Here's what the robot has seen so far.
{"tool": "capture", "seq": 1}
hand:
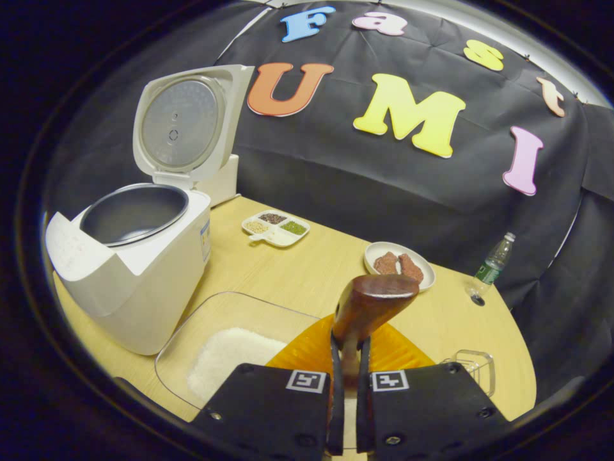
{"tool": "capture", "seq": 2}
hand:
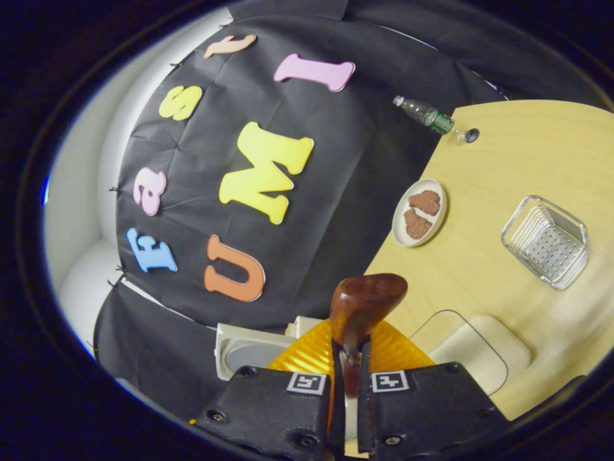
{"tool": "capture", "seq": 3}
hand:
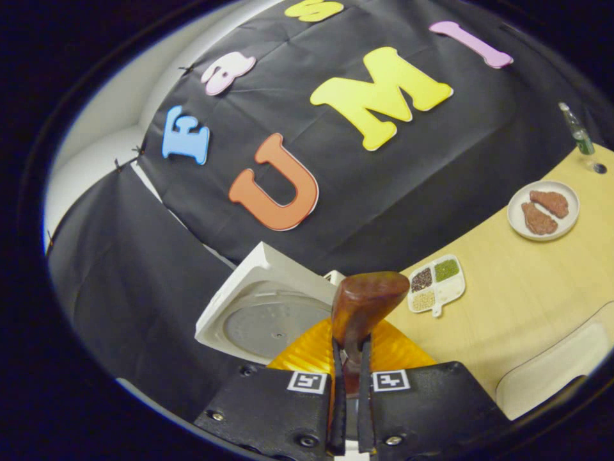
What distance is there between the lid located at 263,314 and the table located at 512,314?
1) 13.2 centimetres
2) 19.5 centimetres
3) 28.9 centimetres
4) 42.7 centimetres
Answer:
4) 42.7 centimetres
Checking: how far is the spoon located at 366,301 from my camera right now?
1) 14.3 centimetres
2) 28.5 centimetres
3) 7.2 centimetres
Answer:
3) 7.2 centimetres
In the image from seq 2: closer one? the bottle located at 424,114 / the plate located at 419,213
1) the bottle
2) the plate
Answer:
1) the bottle
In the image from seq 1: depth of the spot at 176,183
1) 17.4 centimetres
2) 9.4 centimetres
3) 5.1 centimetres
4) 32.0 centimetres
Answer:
4) 32.0 centimetres
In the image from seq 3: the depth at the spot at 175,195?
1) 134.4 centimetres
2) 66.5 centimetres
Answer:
2) 66.5 centimetres
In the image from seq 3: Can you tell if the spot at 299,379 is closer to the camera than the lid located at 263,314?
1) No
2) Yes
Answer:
2) Yes
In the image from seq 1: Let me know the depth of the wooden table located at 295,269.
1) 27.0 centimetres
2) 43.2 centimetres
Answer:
2) 43.2 centimetres
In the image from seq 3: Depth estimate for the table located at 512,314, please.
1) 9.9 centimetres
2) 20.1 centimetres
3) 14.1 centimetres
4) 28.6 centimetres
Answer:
2) 20.1 centimetres
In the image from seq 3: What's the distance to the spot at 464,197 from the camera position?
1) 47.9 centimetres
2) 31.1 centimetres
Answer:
1) 47.9 centimetres
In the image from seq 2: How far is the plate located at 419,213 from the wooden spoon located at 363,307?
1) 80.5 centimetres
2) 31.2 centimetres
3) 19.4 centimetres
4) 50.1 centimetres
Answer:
4) 50.1 centimetres
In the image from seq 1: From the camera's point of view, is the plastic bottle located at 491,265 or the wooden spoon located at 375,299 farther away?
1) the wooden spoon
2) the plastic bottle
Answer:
2) the plastic bottle
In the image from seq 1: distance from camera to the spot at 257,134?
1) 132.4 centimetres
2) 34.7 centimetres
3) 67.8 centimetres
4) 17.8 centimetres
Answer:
3) 67.8 centimetres
